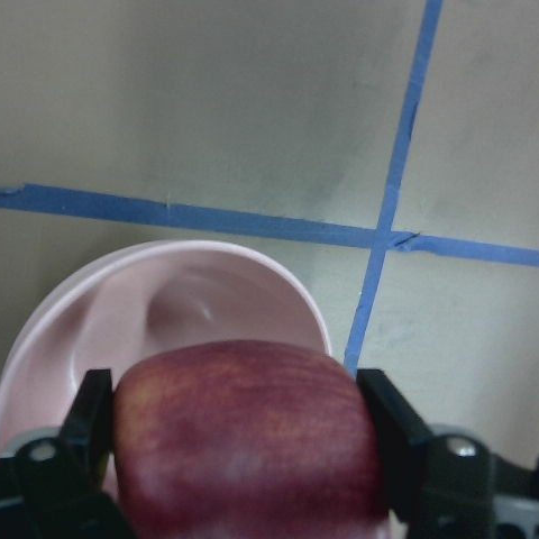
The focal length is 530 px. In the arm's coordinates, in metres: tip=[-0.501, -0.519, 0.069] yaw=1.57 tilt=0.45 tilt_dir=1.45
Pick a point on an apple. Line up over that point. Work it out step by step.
Apple: pixel (245, 438)
Going straight down, the gripper lands at: (233, 395)
Error right in the picture ≈ -0.017 m (measured parallel to the ground, though from here the point appears right of the landing spot)
Error up in the picture ≈ 0.010 m (measured parallel to the ground, though from here the point appears below the landing spot)
Picture right, in the arm's axes = (cos(yaw), sin(yaw)) = (cos(1.57), sin(1.57)) = (0.001, 1.000)
Picture up, in the arm's axes = (-sin(yaw), cos(yaw)) = (-1.000, 0.001)
Move = error right · picture right + error up · picture up = -0.017 · (0.001, 1.000) + 0.010 · (-1.000, 0.001) = (-0.010, -0.017) m
Target = tip + move = (-0.501, -0.519) + (-0.010, -0.017) = (-0.511, -0.536) m
Length of the move = √((-0.010)² + (-0.017)²) = 0.01972 m
Lined up to begin with (within 0.02 m)? 0.01972 < 0.02, so yes
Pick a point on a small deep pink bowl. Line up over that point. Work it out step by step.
Small deep pink bowl: pixel (153, 298)
Going straight down, the gripper lands at: (233, 395)
Error right in the picture ≈ 0.000 m
Error up in the picture ≈ 0.010 m
Picture right, in the arm's axes = (cos(yaw), sin(yaw)) = (cos(1.57), sin(1.57)) = (0.001, 1.000)
Picture up, in the arm's axes = (-sin(yaw), cos(yaw)) = (-1.000, 0.001)
Move = error right · picture right + error up · picture up = 0.000 · (0.001, 1.000) + 0.010 · (-1.000, 0.001) = (-0.010, 0.000) m
Target = tip + move = (-0.501, -0.519) + (-0.010, 0.000) = (-0.511, -0.519) m
Length of the move = √((-0.010)² + 0.000²) = 0.010 m
Lined up to begin with (within 0.02 m)? 0.010 < 0.02, so yes
